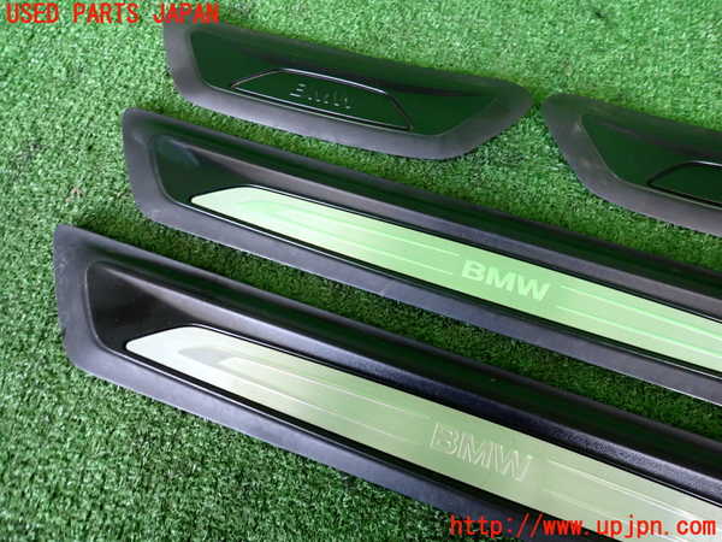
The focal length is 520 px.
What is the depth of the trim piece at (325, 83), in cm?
51.0
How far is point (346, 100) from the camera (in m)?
0.496
